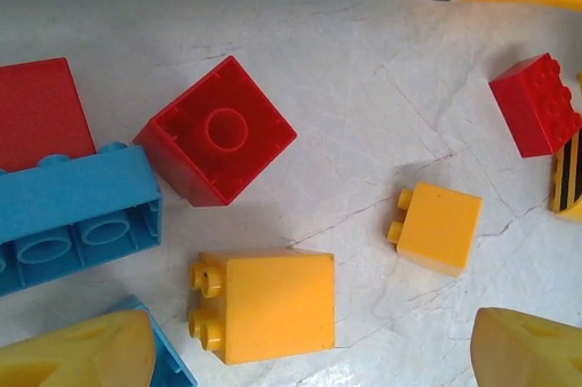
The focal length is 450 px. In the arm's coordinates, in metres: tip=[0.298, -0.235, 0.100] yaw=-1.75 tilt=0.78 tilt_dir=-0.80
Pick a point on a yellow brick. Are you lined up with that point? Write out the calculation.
Yellow brick: at (262, 305)
Spot straight below the gripper: (228, 304)
Error right in the picture ≈ 0.010 m
Error up in the picture ≈ -0.001 m
Picture right, in the arm's axes = (cos(yaw), sin(yaw)) = (cos(-1.75), sin(-1.75)) = (-0.178, -0.984)
Picture up, in the arm's axes = (-sin(yaw), cos(yaw)) = (0.984, -0.178)
Move = error right × picture right + error up × picture up = 0.010 × (-0.178, -0.984) + (-0.001) × (0.984, -0.178) = (-0.003, -0.010) m
Target = tip + move = (0.298, -0.235) + (-0.003, -0.010) = (0.295, -0.245) m
Distance to move = √((-0.003)² + (-0.010)²) = 0.010 m
Lined up (within 0.02 m)? 0.010 < 0.02, so yes
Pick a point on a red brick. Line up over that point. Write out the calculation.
Red brick: at (215, 130)
Spot straight below the gripper: (228, 304)
Error right in the picture ≈ -0.008 m
Error up in the picture ≈ 0.050 m
Picture right, in the arm's axes = (cos(yaw), sin(yaw)) = (cos(-1.75), sin(-1.75)) = (-0.178, -0.984)
Picture up, in the arm's axes = (-sin(yaw), cos(yaw)) = (0.984, -0.178)
Move = error right × picture right + error up × picture up = -0.008 × (-0.178, -0.984) + 0.050 × (0.984, -0.178) = (0.051, -0.001) m
Target = tip + move = (0.298, -0.235) + (0.051, -0.001) = (0.349, -0.236) m
Distance to move = √(0.051² + (-0.001)²) = 0.051 m
Lined up before the move (within 0.02 m)? 0.051 ≥ 0.02, so no
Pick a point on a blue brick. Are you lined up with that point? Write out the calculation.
Blue brick: at (50, 220)
Spot straight below the gripper: (228, 304)
Error right in the picture ≈ -0.049 m
Error up in the picture ≈ 0.025 m
Picture right, in the arm's axes = (cos(yaw), sin(yaw)) = (cos(-1.75), sin(-1.75)) = (-0.178, -0.984)
Picture up, in the arm's axes = (-sin(yaw), cos(yaw)) = (0.984, -0.178)
Move = error right × picture right + error up × picture up = -0.049 × (-0.178, -0.984) + 0.025 × (0.984, -0.178) = (0.033, 0.044) m
Target = tip + move = (0.298, -0.235) + (0.033, 0.044) = (0.331, -0.191) m
Distance to move = √(0.033² + 0.044²) = 0.055 m
Lined up (within 0.02 m)? 0.055 ≥ 0.02, so no
